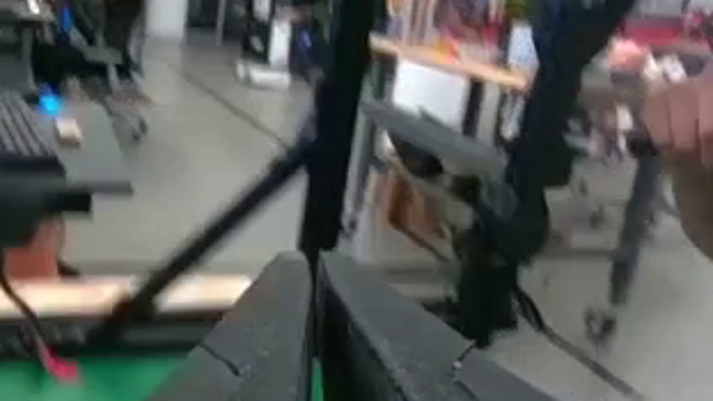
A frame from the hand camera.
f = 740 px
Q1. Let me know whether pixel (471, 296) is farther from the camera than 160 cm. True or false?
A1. False

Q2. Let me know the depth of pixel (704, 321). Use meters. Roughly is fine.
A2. Its depth is about 3.58 m.

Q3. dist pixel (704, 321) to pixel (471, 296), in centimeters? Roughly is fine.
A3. The distance is about 302 cm.

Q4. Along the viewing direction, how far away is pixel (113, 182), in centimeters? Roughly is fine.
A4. Pixel (113, 182) sits about 107 cm away.

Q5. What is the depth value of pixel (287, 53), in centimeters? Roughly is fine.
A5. The camera is 521 cm from pixel (287, 53).

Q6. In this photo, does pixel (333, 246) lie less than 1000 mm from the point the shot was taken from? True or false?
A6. True

